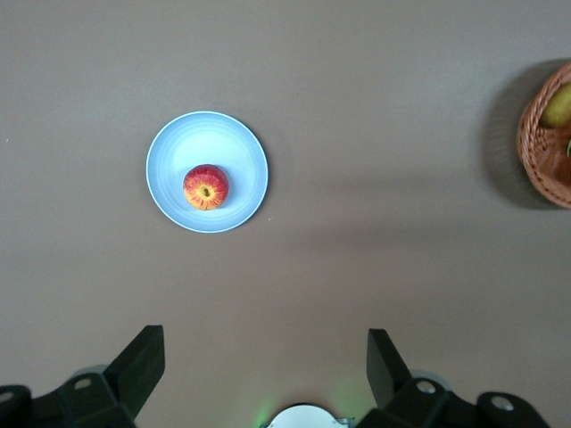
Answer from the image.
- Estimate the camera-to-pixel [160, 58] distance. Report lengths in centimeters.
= 54.8
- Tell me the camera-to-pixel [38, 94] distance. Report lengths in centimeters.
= 55.6
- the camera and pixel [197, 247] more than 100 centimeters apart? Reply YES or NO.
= NO
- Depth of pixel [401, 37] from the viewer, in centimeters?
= 55.0
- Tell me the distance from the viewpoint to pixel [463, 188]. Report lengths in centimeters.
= 60.7
